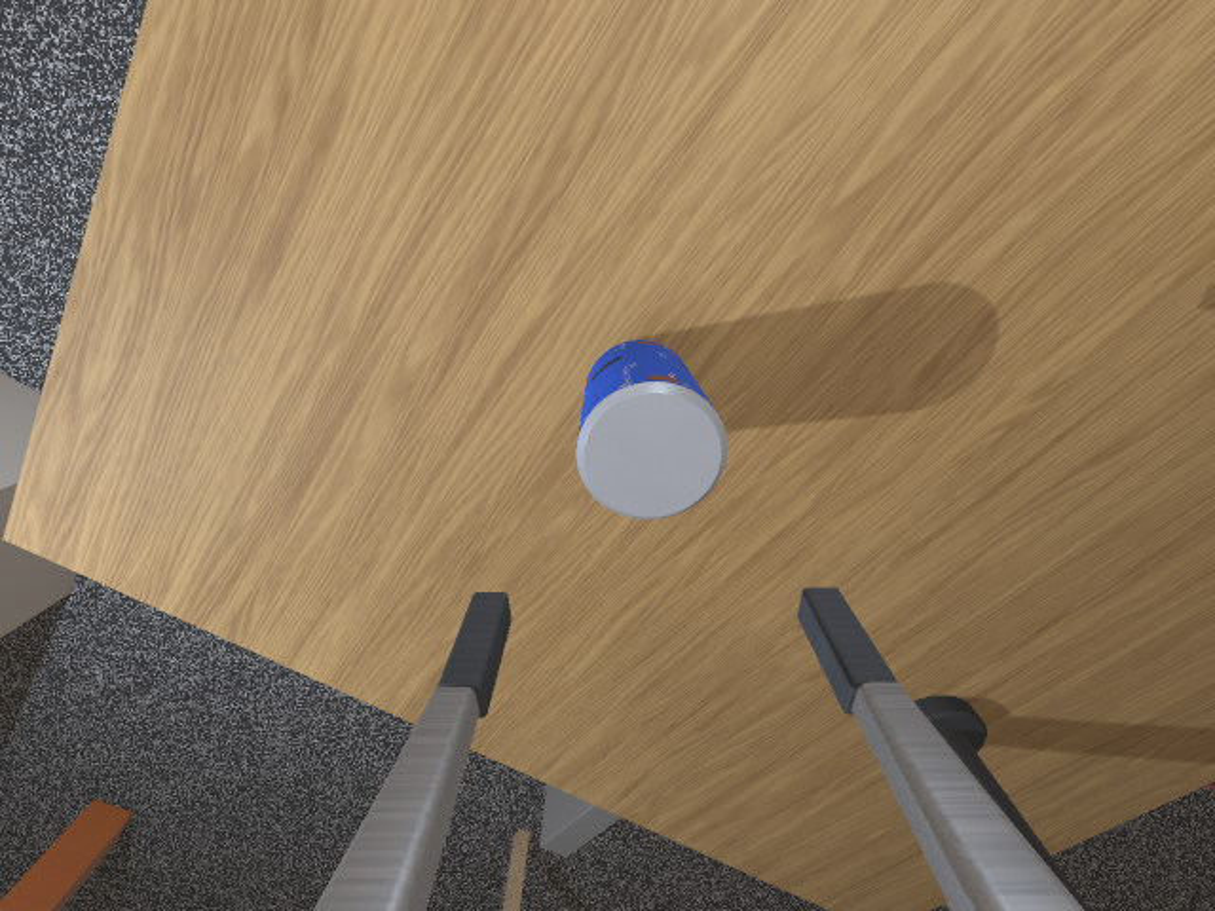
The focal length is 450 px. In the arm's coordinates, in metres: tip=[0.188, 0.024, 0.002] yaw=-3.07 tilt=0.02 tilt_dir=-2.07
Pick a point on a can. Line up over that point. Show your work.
Can: pixel (648, 433)
Where the gripper would land: (634, 461)
Gap right in the picture: about 0.006 m
Gap up in the picture: about 0.015 m
Picture right, in the arm's axes = (cos(yaw), sin(yaw)) = (cos(-3.07), sin(-3.07)) = (-0.997, -0.072)
Picture up, in the arm's axes = (-sin(yaw), cos(yaw)) = (0.072, -0.997)
Move = gap right * picture right + gap up * picture up = 0.006 * (-0.997, -0.072) + 0.015 * (0.072, -0.997) = (-0.005, -0.015) m
New position = tip + move = (0.188, 0.024) + (-0.005, -0.015) = (0.183, 0.009) m
Length of the move = sqrt((-0.005)^2 + (-0.015)^2) = 0.016 m
Lined up before the move (within 0.02 m)? 0.016 < 0.02, so yes
